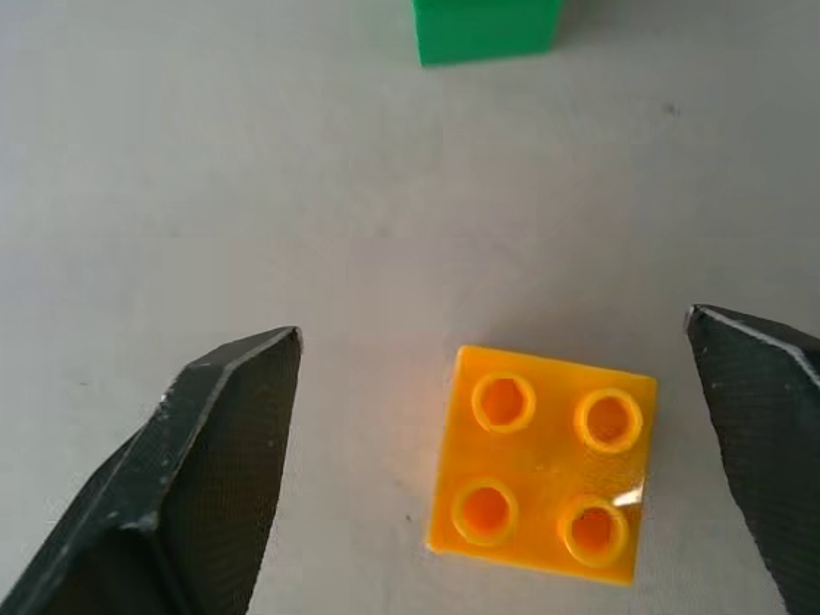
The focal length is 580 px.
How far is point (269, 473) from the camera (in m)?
0.085
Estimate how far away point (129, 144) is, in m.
0.139
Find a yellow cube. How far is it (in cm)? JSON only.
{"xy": [544, 463], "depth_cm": 9.7}
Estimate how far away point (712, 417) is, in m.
0.094
